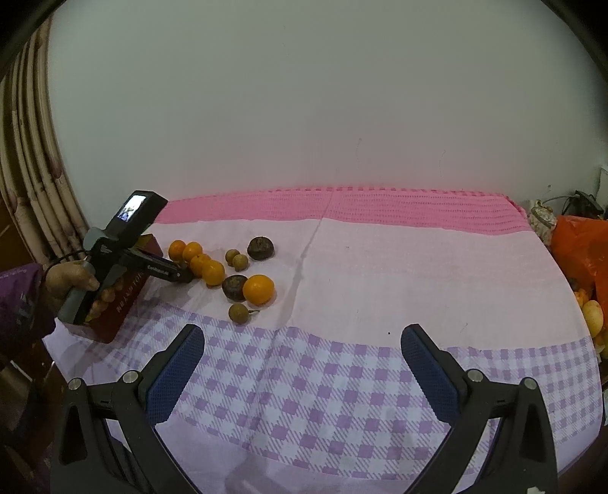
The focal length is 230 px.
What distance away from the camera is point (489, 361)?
16.7 centimetres

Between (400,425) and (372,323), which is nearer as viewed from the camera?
(400,425)

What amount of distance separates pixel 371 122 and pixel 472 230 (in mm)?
297

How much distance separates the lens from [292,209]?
18.94 inches

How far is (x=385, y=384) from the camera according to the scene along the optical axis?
18.5 centimetres

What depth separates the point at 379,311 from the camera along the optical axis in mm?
255

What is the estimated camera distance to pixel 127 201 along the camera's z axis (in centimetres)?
26.4

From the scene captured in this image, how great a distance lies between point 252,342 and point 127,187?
2.797 feet

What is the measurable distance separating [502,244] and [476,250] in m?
0.067

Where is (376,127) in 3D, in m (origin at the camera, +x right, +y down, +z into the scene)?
(0.156, -0.279, 0.425)

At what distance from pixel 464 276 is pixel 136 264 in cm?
42.6

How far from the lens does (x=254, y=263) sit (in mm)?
359

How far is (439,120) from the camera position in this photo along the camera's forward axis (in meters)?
0.369

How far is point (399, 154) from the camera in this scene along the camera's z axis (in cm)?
44.8

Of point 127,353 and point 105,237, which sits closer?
point 105,237

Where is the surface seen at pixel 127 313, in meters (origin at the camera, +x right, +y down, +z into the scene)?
(-0.294, 0.091, 0.306)

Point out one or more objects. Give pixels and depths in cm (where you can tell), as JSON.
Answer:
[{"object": "curtain", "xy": [26, 182]}, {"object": "orange bag", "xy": [581, 247]}, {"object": "tin", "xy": [125, 300], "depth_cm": 30.6}]

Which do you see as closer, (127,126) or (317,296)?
(317,296)
